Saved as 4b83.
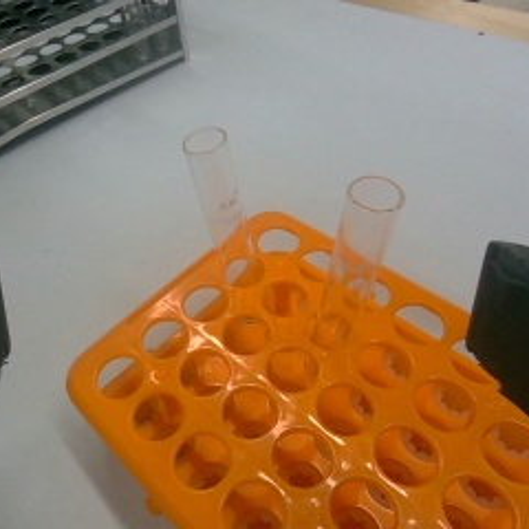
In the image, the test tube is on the right.
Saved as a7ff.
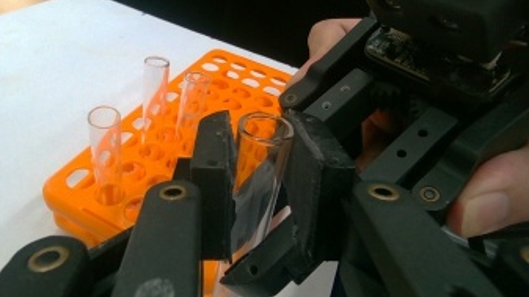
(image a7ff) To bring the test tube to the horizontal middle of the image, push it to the right.
